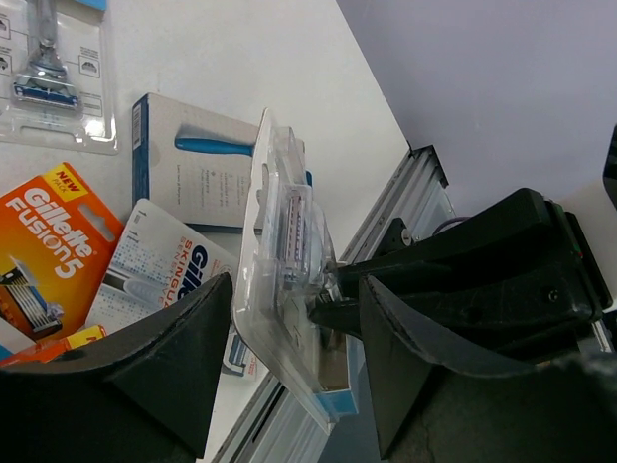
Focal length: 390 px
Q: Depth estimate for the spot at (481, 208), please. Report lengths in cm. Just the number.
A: 81.5
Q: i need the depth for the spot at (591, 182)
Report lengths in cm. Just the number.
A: 18.0
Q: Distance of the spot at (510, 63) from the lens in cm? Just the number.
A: 62.5
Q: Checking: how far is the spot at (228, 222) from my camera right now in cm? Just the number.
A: 37.0
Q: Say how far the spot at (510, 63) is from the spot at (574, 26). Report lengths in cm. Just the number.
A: 9.2
